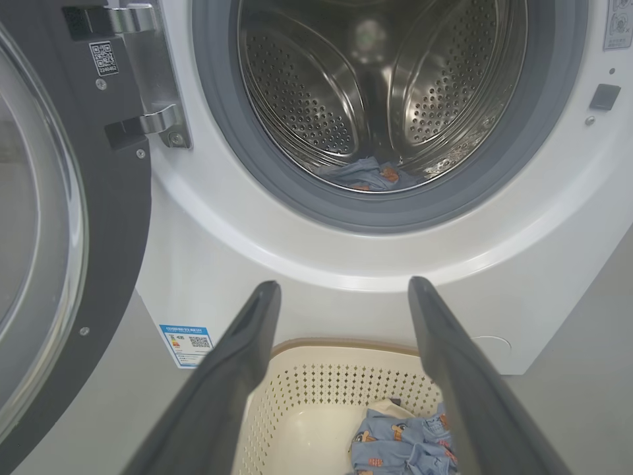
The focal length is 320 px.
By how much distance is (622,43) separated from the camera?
0.767 feet

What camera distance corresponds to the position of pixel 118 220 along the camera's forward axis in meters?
0.275

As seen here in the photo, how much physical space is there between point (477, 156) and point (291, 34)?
383 mm

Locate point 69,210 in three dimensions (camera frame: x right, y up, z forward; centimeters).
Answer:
(-17.0, 1.9, 24.1)

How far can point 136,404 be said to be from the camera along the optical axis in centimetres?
52.4

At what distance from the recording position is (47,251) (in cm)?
23.8

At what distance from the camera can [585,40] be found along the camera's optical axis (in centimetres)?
23.8

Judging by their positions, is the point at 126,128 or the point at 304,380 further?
the point at 304,380

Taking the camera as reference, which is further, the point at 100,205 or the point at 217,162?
the point at 217,162

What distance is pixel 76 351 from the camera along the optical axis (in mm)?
270

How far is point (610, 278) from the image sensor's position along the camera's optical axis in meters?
0.711

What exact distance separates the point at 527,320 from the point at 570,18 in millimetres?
369

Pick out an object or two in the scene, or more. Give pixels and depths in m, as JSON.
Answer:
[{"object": "door", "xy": [109, 198], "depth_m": 0.263}]

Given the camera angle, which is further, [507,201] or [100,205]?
[507,201]

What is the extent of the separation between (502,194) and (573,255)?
0.125m

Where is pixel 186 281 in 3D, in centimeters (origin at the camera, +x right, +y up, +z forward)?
(-15.8, -5.4, 42.0)

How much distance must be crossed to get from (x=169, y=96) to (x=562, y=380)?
2.302 ft

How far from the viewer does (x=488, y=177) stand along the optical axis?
32.1 cm
